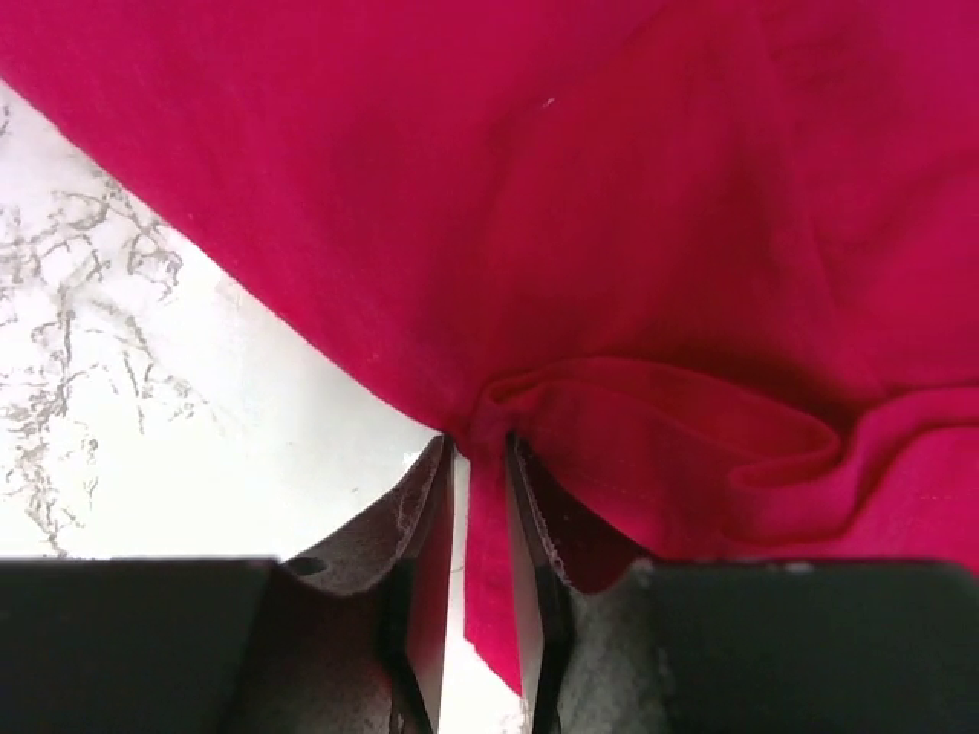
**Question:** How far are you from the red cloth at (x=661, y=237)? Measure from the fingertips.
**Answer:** Roughly 6.6 centimeters.

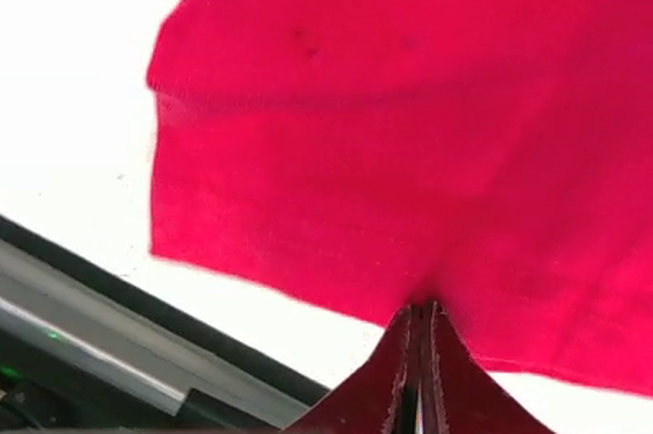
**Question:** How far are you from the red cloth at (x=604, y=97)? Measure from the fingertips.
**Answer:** Roughly 6.4 centimeters.

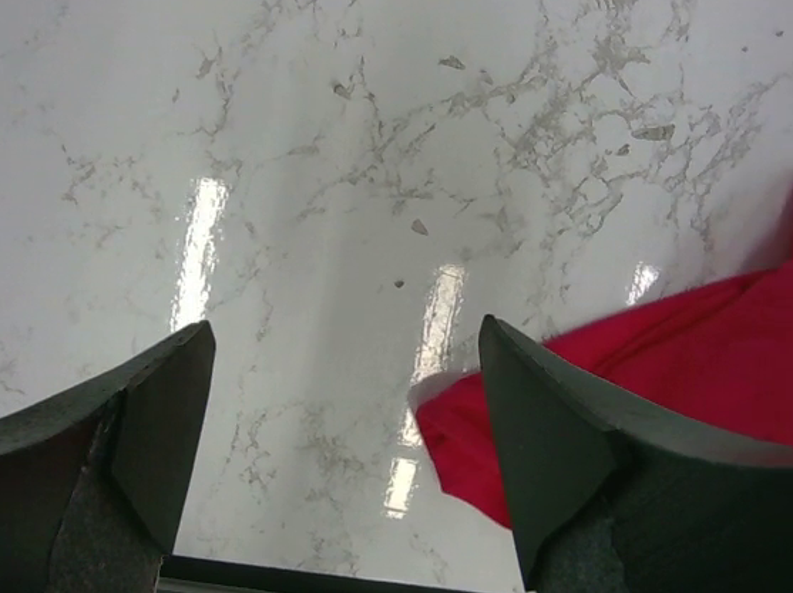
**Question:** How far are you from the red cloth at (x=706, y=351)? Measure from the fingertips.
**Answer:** Roughly 24.7 centimeters.

